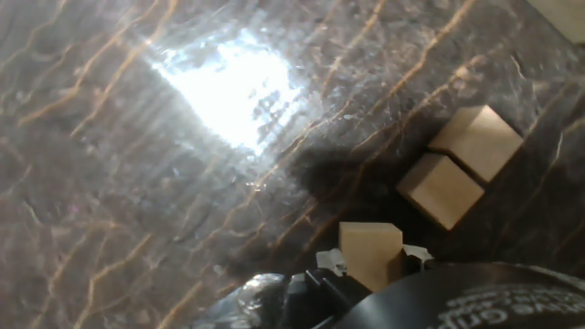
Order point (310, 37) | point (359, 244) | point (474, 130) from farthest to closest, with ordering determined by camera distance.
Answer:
point (310, 37)
point (474, 130)
point (359, 244)

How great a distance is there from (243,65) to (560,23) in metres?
0.188

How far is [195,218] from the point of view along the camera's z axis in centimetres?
24.6

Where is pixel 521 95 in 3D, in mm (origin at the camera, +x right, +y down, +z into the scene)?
(135, -44, 253)

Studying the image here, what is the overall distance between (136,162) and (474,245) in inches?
8.31

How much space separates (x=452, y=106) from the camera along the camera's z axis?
0.250 meters

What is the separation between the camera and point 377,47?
0.800ft

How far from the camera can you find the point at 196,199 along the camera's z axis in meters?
0.245

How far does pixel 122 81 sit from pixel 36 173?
0.236 feet

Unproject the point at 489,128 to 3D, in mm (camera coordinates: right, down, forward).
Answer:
(101, -21, 221)

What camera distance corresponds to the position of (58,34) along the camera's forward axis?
231 mm

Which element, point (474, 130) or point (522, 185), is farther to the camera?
point (522, 185)

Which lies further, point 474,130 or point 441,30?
point 441,30

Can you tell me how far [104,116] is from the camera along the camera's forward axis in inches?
9.32

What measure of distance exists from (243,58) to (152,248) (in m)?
0.123

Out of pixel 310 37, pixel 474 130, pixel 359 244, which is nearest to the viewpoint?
pixel 359 244

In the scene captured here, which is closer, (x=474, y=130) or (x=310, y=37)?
(x=474, y=130)

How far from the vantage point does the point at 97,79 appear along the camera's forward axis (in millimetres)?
235

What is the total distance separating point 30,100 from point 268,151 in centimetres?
13.6

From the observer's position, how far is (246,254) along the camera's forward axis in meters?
0.250

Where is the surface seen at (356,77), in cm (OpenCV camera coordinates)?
(3.4, -5.3, 24.5)

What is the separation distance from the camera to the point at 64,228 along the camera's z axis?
24.1 cm

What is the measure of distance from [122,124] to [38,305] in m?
0.118
